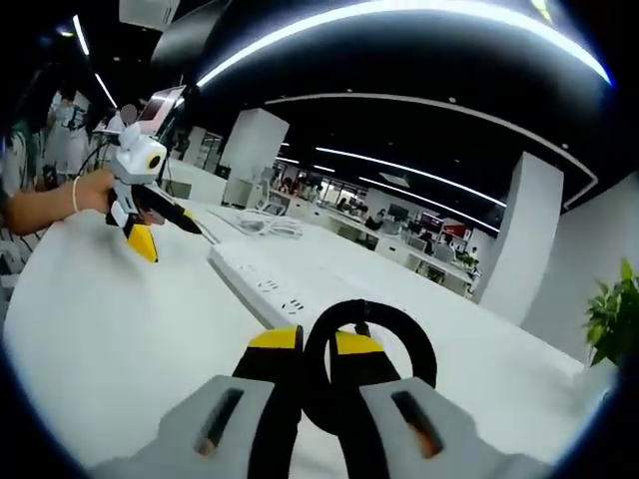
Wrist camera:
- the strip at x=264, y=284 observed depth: 256 millimeters
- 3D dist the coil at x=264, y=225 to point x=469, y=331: 633 millimeters
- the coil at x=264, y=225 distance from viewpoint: 584 millimeters
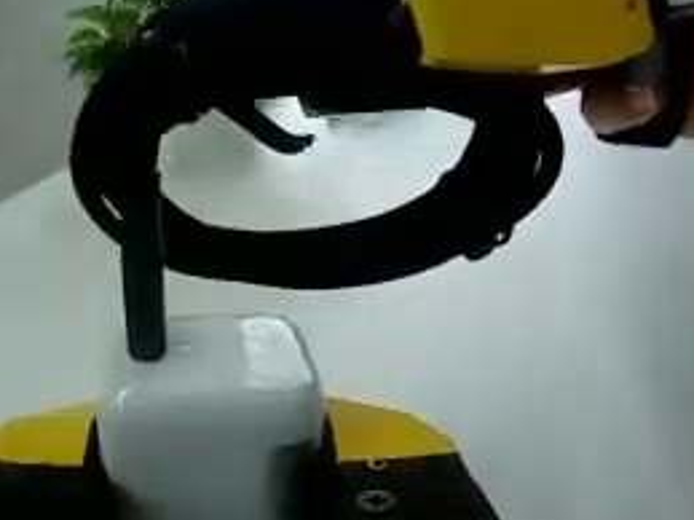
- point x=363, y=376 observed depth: 240 millimeters
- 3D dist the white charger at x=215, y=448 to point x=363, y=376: 158 millimeters
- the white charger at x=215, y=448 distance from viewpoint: 86 millimeters
